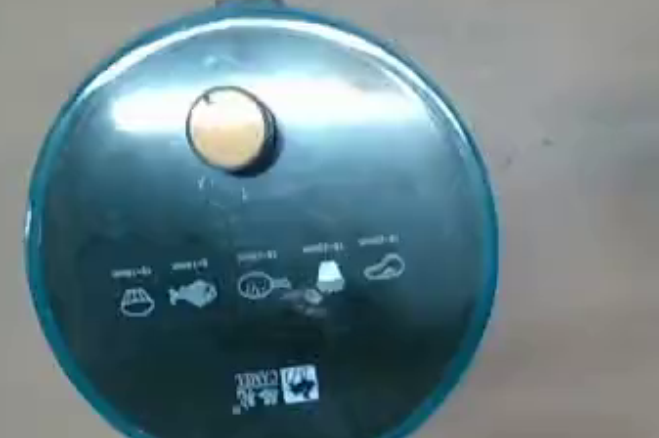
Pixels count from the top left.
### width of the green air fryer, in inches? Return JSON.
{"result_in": 8.2}

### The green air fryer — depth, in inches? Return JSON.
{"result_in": 13.0}

